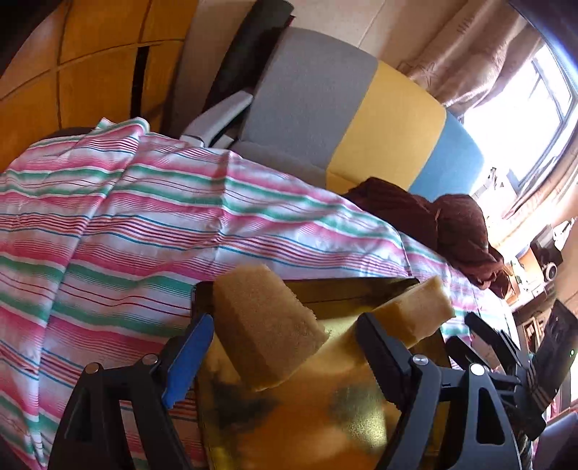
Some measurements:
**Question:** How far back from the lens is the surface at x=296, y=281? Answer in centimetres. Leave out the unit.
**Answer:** 19.7

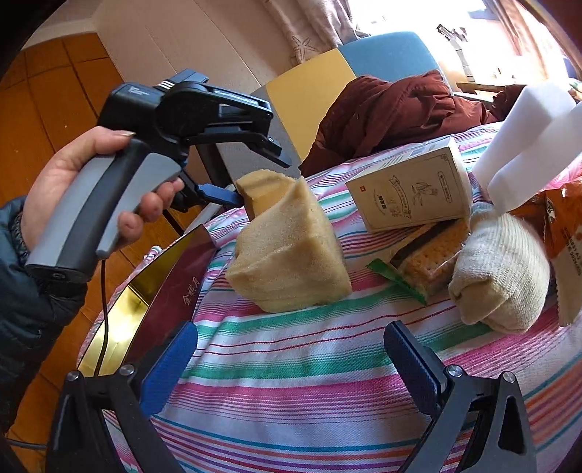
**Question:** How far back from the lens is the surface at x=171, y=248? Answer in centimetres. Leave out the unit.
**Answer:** 37.6

